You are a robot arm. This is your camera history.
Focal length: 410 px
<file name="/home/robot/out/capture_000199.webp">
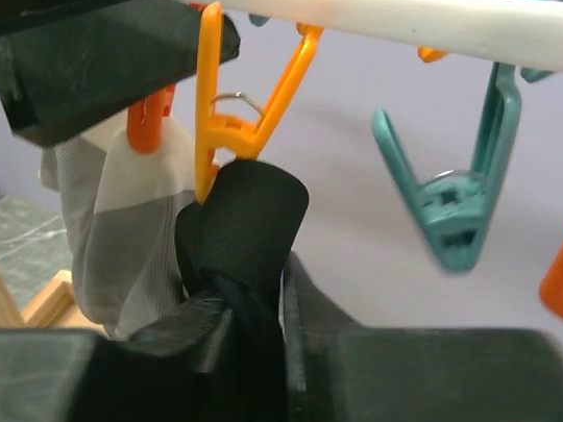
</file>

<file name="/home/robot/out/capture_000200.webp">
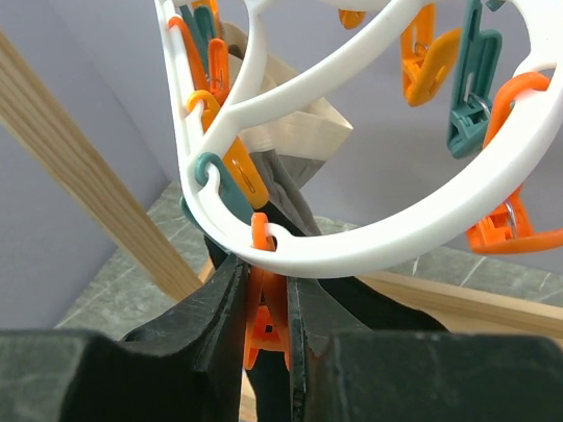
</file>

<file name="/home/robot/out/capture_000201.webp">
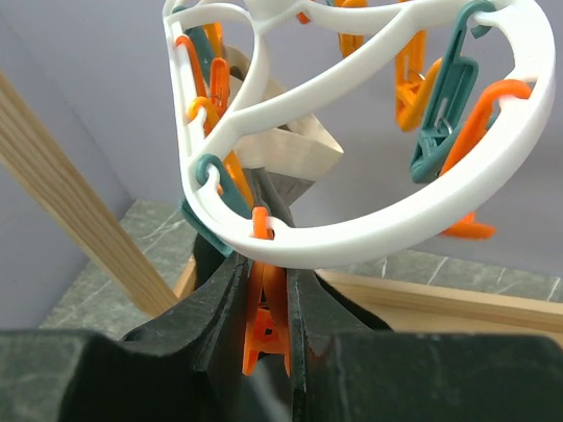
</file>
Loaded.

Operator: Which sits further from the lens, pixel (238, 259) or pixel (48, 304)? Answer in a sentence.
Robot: Checking pixel (48, 304) against pixel (238, 259), the farther from the camera turns out to be pixel (48, 304).
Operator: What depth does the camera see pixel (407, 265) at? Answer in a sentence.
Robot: The photo places pixel (407, 265) at a depth of 63.6 centimetres.
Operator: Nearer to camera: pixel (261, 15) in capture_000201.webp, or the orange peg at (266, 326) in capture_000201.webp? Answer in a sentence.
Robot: In the depth comparison of pixel (261, 15) in capture_000201.webp and the orange peg at (266, 326) in capture_000201.webp, the closer one is the orange peg at (266, 326) in capture_000201.webp.
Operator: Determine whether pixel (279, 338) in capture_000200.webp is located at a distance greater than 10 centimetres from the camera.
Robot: Yes
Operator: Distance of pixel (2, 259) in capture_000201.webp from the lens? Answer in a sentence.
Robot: Pixel (2, 259) in capture_000201.webp sits 66.4 centimetres from the camera.
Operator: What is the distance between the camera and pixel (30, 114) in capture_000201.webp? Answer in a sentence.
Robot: The distance between the camera and pixel (30, 114) in capture_000201.webp comes out to 35.8 centimetres.
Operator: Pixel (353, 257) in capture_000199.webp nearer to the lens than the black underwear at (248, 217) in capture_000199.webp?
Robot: No
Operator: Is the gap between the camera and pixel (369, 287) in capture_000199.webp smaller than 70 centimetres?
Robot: Yes
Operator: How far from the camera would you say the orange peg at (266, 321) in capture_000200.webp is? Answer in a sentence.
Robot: Seen from the camera, the orange peg at (266, 321) in capture_000200.webp lies at a depth of 14.1 centimetres.
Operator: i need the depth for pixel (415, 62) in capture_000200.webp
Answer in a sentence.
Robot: The distance from the camera to pixel (415, 62) in capture_000200.webp is 18.8 centimetres.
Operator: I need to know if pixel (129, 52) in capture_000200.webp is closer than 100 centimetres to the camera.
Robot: Yes
